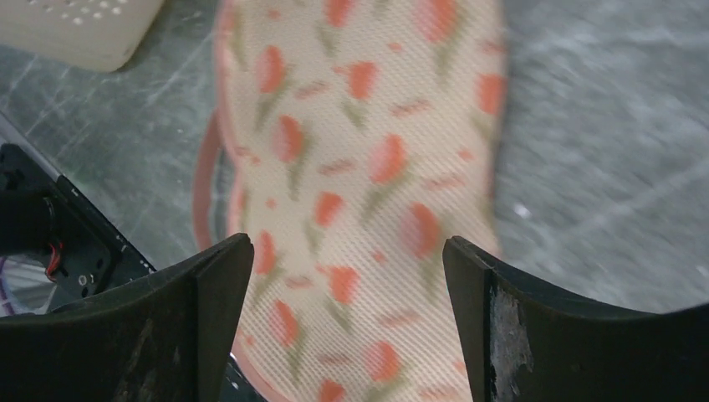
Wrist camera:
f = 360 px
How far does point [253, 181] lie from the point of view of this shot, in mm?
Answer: 241 millimeters.
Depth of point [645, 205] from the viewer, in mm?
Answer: 207 millimeters.
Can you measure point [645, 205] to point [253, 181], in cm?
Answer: 23.9 centimeters.
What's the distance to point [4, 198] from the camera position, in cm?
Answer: 32.2 centimeters.
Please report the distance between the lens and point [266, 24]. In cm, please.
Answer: 23.2 centimeters.
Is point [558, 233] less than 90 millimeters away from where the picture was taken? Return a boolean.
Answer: False
